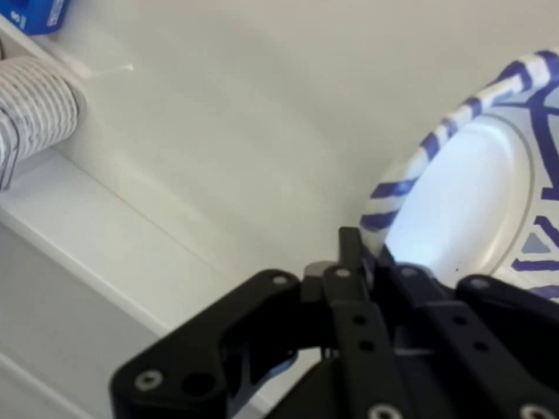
**Question:** Looking at this photo, is the spot at pixel (260, 62) farther from the camera than the spot at pixel (179, 155)? Write 1 for yes and 0 for no.
**Answer:** 0

**Question:** In terms of depth, which comes first from the camera: the spot at pixel (249, 54) or the spot at pixel (527, 81)?
**Answer:** The spot at pixel (527, 81)

**Question:** Compared to the spot at pixel (492, 242), how much farther from the lens is the spot at pixel (64, 32)?
**Answer:** 20.9 centimeters

**Question:** Please tell me the depth of the spot at pixel (374, 32) as seen from the camera.
**Answer:** 33.7 centimeters

